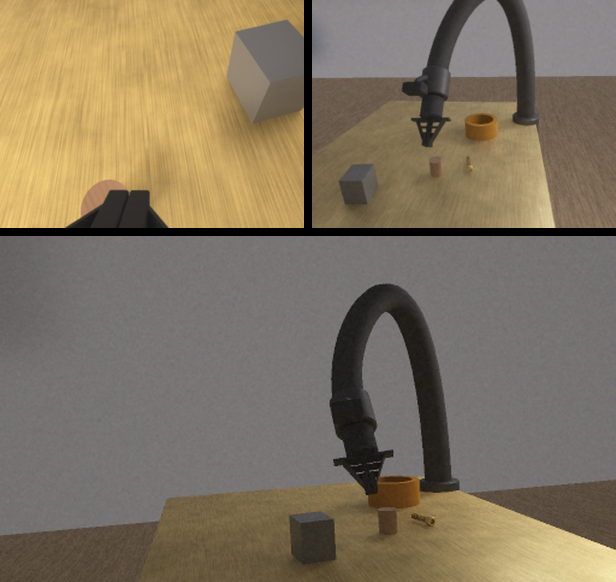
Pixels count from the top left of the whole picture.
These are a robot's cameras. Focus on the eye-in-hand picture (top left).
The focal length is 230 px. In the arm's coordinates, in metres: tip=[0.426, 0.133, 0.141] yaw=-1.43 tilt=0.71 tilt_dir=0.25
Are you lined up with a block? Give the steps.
Block: pixel (274, 70)
Where the gripper would land if lowered straight down: (149, 227)
Gap right in the image ≈ 0.096 m
Gap up in the image ≈ 0.093 m
Image right, in the arm's axes = (cos(yaw), sin(yaw)) = (cos(-1.43), sin(-1.43)) = (0.140, -0.990)
Image up, in the arm's axes = (-sin(yaw), cos(yaw)) = (0.990, 0.140)
Move = gap right × image right + gap up × image up = 0.096 × (0.140, -0.990) + 0.093 × (0.990, 0.140) = (0.106, -0.082) m
Goal = tip + move = (0.426, 0.133) + (0.106, -0.082) = (0.532, 0.051) m
Distance to move = √(0.106² + (-0.082)²) = 0.134 m
Lined up (within 0.02 m)? 0.134 ≥ 0.02, so no
